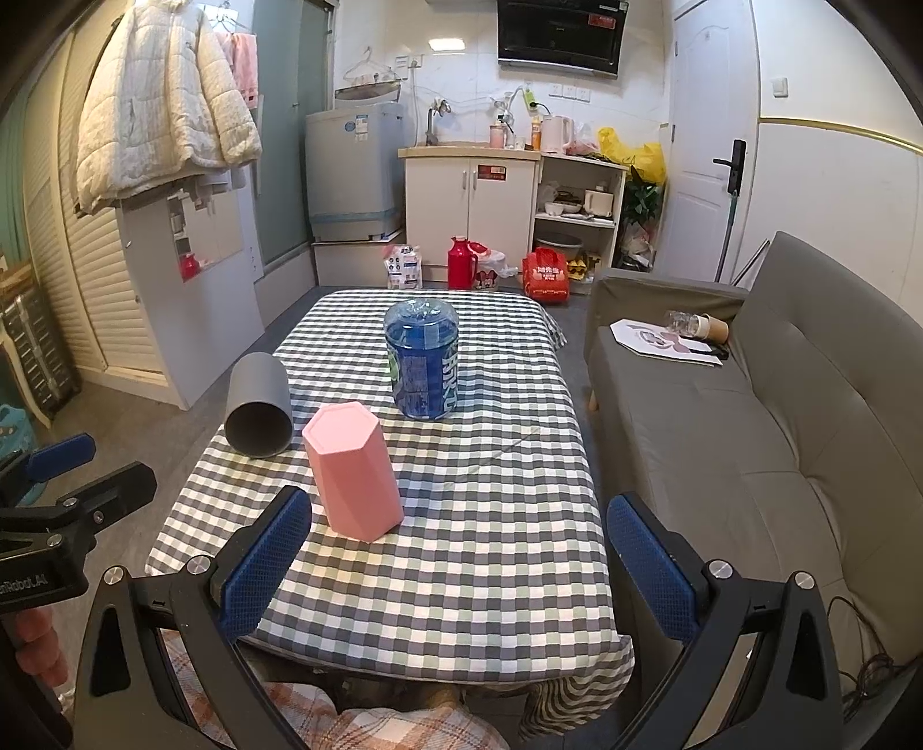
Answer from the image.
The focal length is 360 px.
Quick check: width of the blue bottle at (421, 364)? 66 millimetres
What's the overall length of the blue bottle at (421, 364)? 125 millimetres
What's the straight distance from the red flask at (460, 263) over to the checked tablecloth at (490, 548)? 1533 millimetres
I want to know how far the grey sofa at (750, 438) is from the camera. 627 millimetres
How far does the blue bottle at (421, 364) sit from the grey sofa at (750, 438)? 788 millimetres
